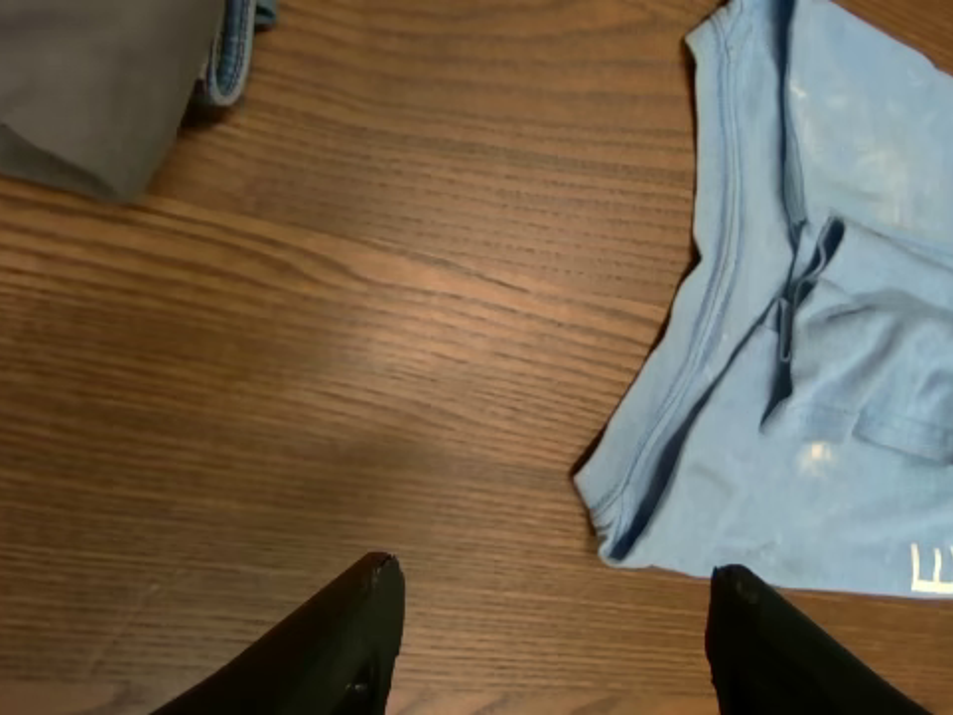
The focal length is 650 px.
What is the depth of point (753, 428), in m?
0.286
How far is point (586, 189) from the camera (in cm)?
26.0
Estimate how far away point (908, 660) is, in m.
0.325
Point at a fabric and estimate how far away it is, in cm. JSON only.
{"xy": [846, 445], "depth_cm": 30.4}
